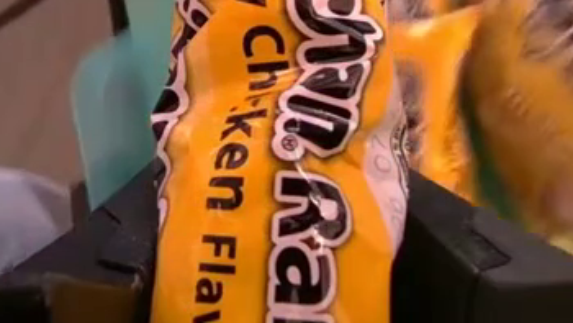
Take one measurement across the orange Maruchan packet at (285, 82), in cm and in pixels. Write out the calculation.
Physical size ≈ 3.1 cm
Edges: (170, 80), (396, 84)
Size in the image = √((396 − 170)² + (84 − 80)²) = 226 px
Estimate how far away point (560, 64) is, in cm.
15.8
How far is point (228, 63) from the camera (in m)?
0.071
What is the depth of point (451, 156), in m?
0.162
